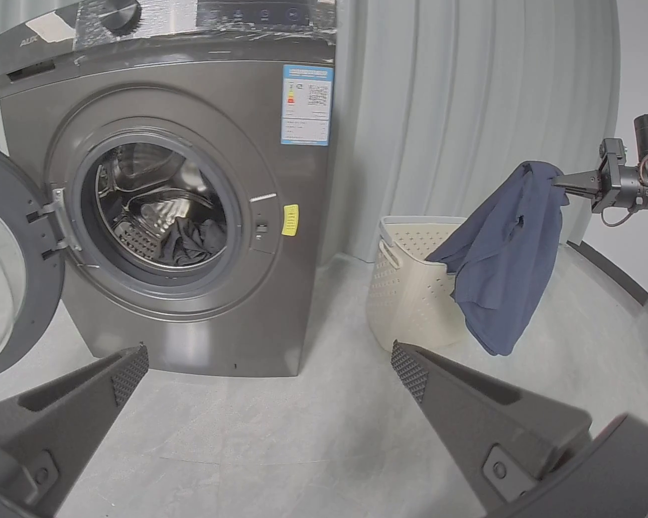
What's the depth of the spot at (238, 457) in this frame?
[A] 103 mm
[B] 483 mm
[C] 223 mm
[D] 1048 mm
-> [B]
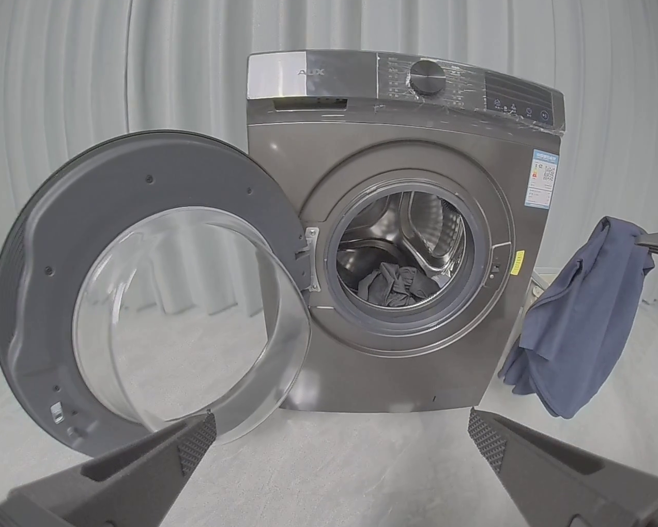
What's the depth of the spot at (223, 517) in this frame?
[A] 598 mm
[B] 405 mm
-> [B]
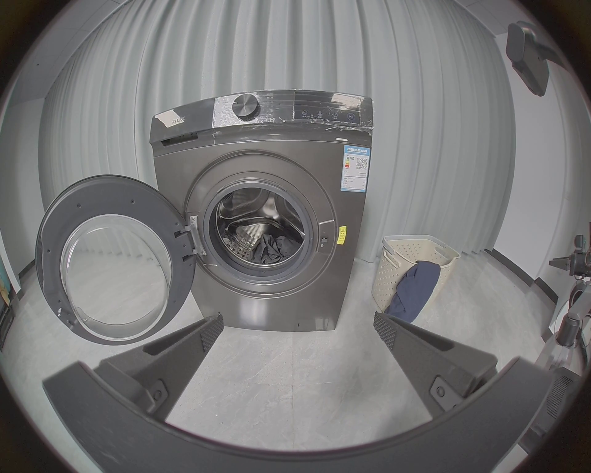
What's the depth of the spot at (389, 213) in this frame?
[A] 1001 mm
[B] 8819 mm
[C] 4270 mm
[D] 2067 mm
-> [A]
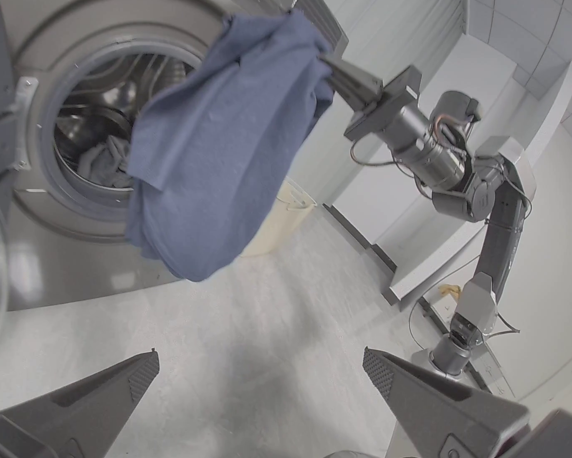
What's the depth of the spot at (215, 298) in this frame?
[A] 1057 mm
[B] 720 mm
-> [B]
